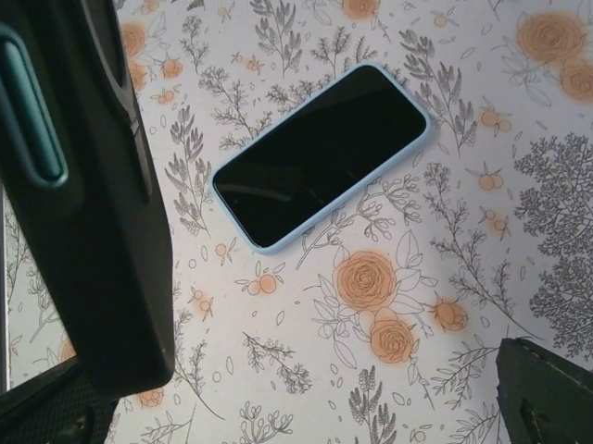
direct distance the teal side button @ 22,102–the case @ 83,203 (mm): 14
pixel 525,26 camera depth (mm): 287
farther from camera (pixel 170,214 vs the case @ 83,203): pixel 170,214
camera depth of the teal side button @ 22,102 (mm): 47
